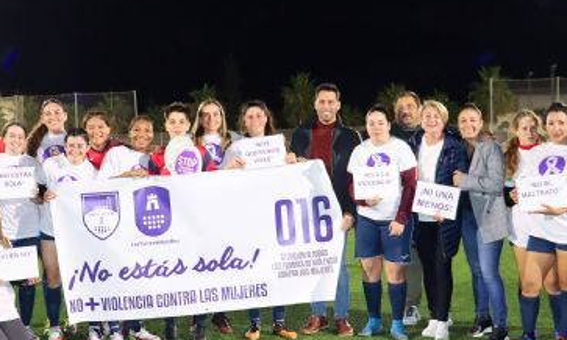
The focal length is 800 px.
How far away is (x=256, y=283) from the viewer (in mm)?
6361

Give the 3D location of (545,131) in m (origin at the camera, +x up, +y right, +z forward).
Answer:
(0.29, 1.99, 6.28)

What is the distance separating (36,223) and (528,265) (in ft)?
12.6

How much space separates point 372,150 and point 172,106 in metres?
1.66

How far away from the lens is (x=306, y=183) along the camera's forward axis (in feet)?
21.3

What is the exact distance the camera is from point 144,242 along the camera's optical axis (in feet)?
20.6

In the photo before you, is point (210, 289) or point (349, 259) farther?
point (349, 259)

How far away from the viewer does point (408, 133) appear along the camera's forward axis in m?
6.77

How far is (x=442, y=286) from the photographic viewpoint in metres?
6.38

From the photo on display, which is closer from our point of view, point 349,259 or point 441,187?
point 441,187

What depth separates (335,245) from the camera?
647cm

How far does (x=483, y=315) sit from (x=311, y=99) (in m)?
56.1

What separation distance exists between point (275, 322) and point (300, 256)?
62cm

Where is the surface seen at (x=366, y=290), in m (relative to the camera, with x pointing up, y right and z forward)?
(-0.98, 0.66, 6.53)

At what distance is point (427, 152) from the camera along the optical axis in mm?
6456

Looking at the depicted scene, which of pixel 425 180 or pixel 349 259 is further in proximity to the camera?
pixel 349 259

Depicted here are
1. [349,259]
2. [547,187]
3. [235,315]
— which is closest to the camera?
[547,187]

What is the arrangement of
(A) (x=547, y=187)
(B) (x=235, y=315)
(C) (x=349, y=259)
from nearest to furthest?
(A) (x=547, y=187)
(B) (x=235, y=315)
(C) (x=349, y=259)

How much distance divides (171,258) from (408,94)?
247 centimetres

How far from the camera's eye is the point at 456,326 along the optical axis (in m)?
6.89

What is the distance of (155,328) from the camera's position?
22.7 ft

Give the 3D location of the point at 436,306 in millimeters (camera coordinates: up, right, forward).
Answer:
(-1074, 1196, 6398)

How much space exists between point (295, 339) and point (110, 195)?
1872 mm
